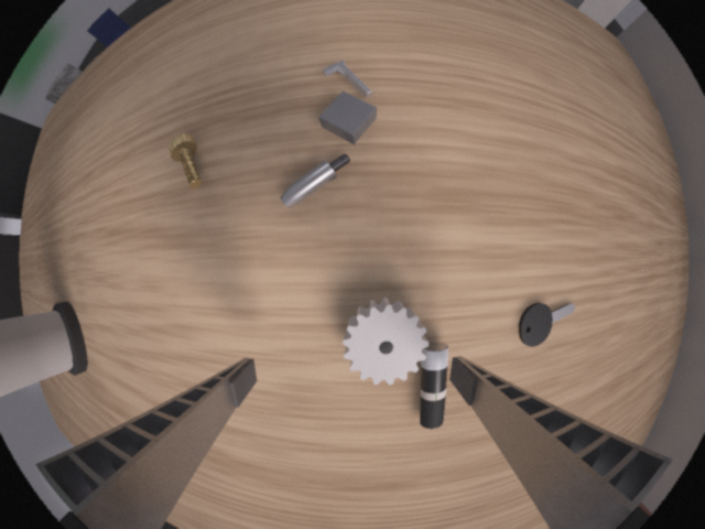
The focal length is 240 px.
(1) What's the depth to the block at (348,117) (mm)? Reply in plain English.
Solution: In camera coordinates, the block at (348,117) has a depth of 111 millimeters.
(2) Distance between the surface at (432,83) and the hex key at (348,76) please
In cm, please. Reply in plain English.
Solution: The segment joining the surface at (432,83) and the hex key at (348,76) has a length of 5.4 centimeters.
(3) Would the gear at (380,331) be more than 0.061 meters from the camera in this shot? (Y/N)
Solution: Y
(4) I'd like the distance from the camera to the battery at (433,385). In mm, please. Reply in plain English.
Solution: Along the camera's viewing axis, the battery at (433,385) is 109 millimeters out.
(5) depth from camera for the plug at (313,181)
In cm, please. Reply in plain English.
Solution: Measured from the camera, the plug at (313,181) is 11.3 centimeters away.
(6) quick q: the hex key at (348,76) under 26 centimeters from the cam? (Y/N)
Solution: Y
